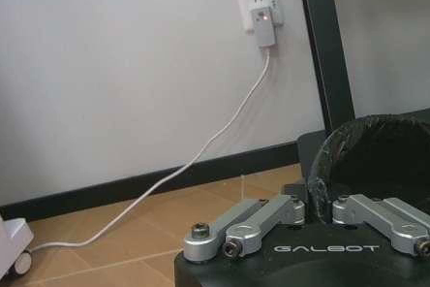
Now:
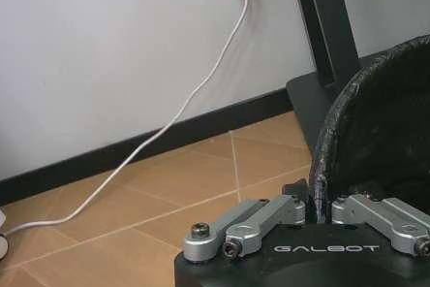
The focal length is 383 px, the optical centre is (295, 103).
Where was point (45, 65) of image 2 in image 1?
[85, 102]
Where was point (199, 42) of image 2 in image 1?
[222, 93]
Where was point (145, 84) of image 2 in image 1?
[170, 126]
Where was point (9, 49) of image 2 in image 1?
[58, 86]
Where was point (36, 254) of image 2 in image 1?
[55, 274]
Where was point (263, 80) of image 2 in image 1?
[277, 132]
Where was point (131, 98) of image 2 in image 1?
[156, 137]
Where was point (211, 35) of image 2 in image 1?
[234, 88]
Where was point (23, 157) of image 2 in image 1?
[55, 180]
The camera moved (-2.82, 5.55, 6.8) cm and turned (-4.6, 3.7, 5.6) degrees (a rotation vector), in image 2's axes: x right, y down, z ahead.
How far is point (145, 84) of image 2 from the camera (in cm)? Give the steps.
Same point in image 1: (170, 126)
Lens distortion: small
Without the rotation = (170, 126) rotated by (4.6, -3.7, -5.6) degrees = (144, 109)
Disparity in y = 109 − 84 = 25 px
Pixels from centre = 109 − 103 = 6 px
Depth = (focal length × move down − pixels from centre × move ahead) ÷ disparity = (383 × 5.55 − 6 × 6.8) ÷ 25 = (2125.65 − 40.8) ÷ 25 = 2084.85 ÷ 25 = 83.4 cm
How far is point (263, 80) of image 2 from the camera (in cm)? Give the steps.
Same point in image 1: (277, 132)
Lens distortion: small
Without the rotation = (277, 132) rotated by (4.6, -3.7, -5.6) degrees = (254, 104)
Disparity in y = 104 − 80 = 24 px
Pixels from centre = 104 − 103 = 1 px
Depth = (focal length × move down − pixels from centre × move ahead) ÷ disparity = (383 × 5.55 − 1 × 6.8) ÷ 24 = (2125.65 − 6.8) ÷ 24 = 2118.85 ÷ 24 = 88.3 cm
